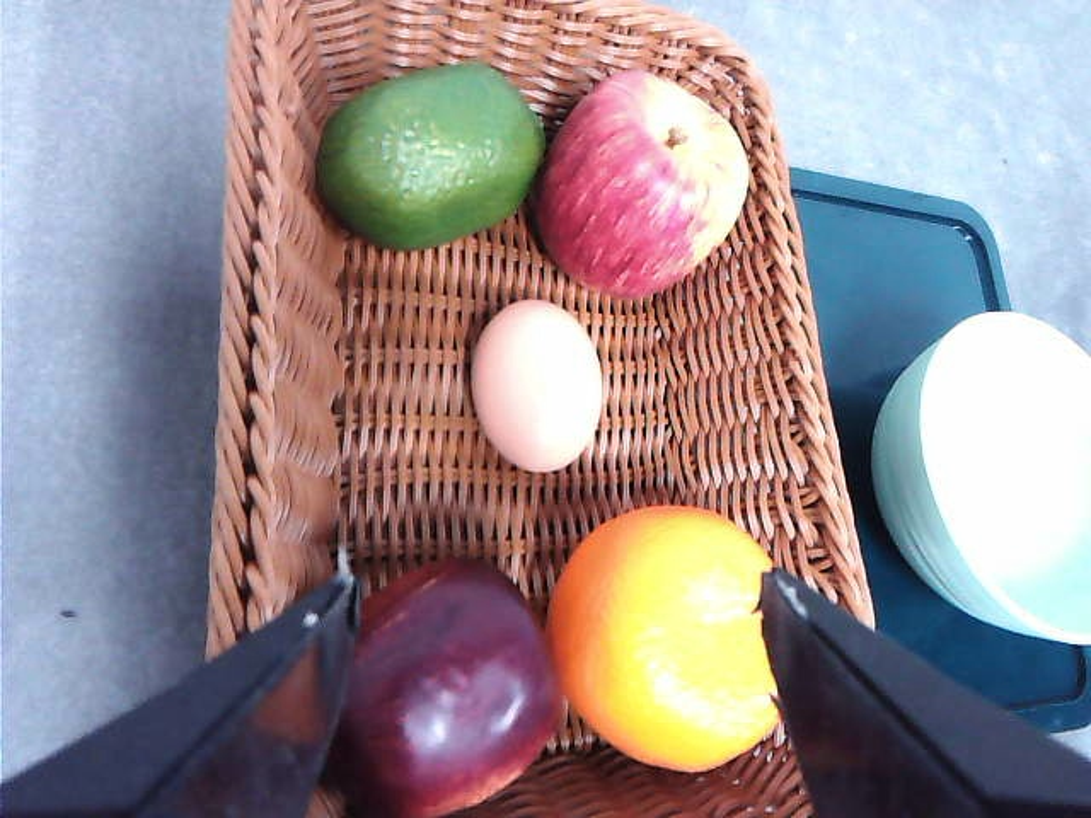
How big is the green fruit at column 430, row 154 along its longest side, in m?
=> About 0.079 m
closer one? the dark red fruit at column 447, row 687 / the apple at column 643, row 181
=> The dark red fruit
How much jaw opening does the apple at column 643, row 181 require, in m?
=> About 0.069 m
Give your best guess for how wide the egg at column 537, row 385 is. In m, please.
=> About 0.044 m
